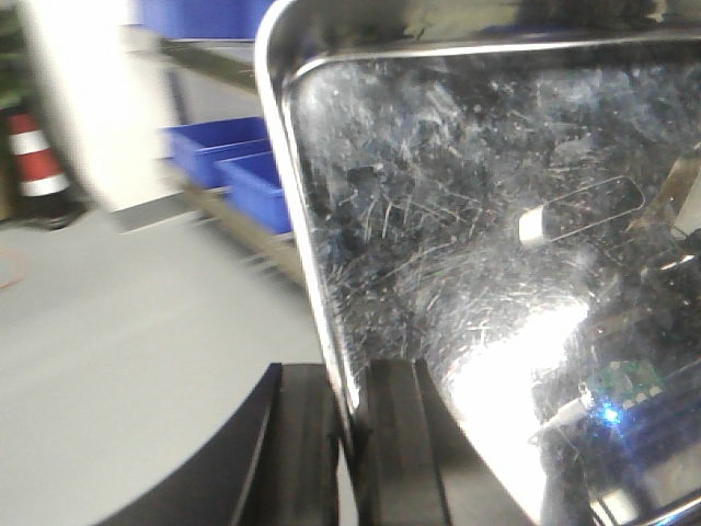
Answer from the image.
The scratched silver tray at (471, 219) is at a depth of 18.4cm.
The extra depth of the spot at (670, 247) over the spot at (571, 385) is 2.9cm.
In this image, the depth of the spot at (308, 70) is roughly 18.6cm.
